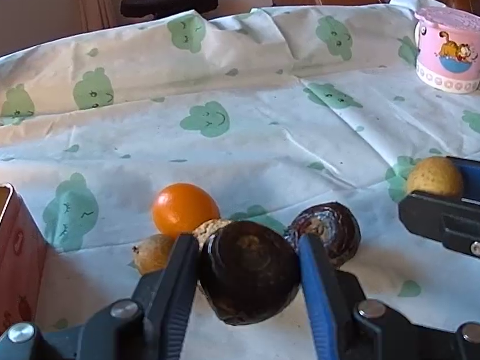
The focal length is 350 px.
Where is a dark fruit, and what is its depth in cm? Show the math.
Pixel: (246, 268)
Opposite edges: (206, 296), (290, 246)
Apparent span = sqrt((290 - 206)^2 + (296 - 246)^2) = 98 px
Physical span: about 3.2 cm
Depth = focal length * physical span / apparent span = 350 * 3.2 / 98 = 11.4 cm
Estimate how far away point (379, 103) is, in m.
0.330
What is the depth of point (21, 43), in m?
1.422
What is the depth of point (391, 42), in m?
0.419
